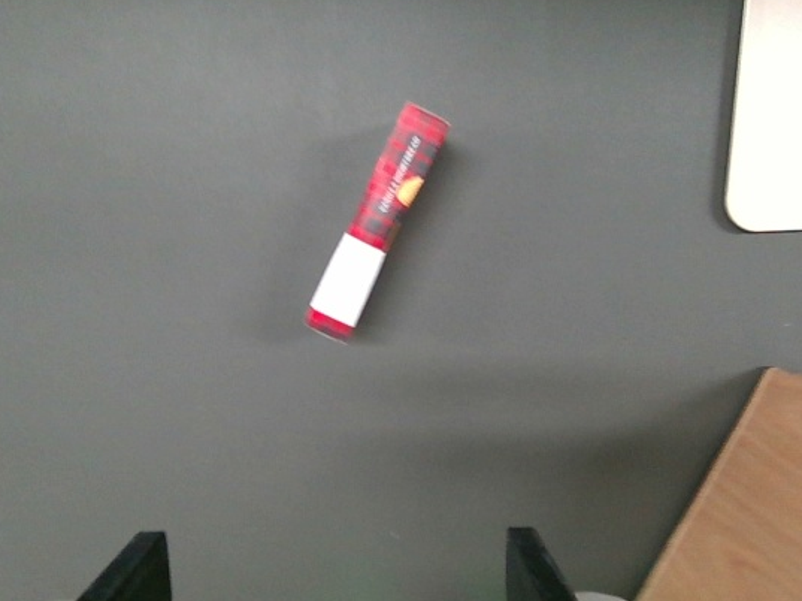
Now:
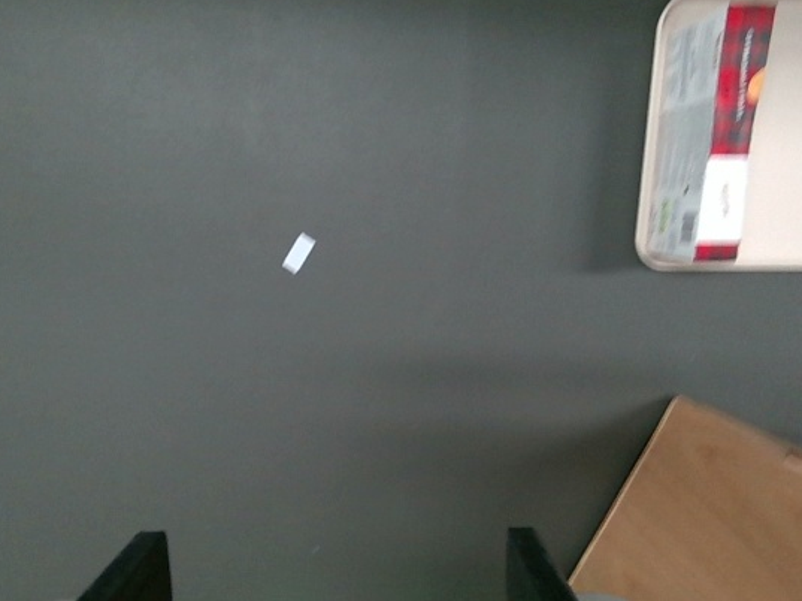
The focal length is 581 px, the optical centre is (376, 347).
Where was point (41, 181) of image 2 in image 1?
[118, 168]
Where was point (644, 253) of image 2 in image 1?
[734, 215]
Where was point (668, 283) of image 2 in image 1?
[764, 243]
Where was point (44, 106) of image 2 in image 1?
[120, 93]
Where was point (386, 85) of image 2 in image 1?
[462, 53]
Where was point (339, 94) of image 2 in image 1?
[414, 65]
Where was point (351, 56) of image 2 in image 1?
[426, 25]
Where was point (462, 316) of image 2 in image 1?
[543, 288]
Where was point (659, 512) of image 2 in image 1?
[762, 485]
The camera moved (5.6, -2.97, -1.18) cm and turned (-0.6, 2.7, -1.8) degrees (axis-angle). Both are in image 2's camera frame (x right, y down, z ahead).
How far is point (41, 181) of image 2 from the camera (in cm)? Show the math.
Match in image 1: (118, 168)
Lens distortion: small
Corrected for the turn = (118, 168) rotated by (0.6, -2.7, 1.8) degrees = (90, 149)
Disparity in x = 90 - 41 = 49 px
Pixels from centre = 90 - 376 = -286 px
Depth = (focal length × move right - pixels from centre × move ahead) / disparity = (581 × 5.6 - (-286) × (-1.18)) / 49 = (3253.6 - 337.48) / 49 = 2916.12 / 49 = 59.5 cm
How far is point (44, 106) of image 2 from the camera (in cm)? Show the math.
Match in image 1: (120, 93)
Lens distortion: small
Corrected for the turn = (120, 93) rotated by (0.6, -2.7, 1.8) degrees = (94, 71)
Disparity in x = 94 - 44 = 50 px
Pixels from centre = 94 - 376 = -282 px
Depth = (focal length × move right - pixels from centre × move ahead) / disparity = (581 × 5.6 - (-282) × (-1.18)) / 50 = (3253.6 - 332.76) / 50 = 2920.84 / 50 = 58.4 cm
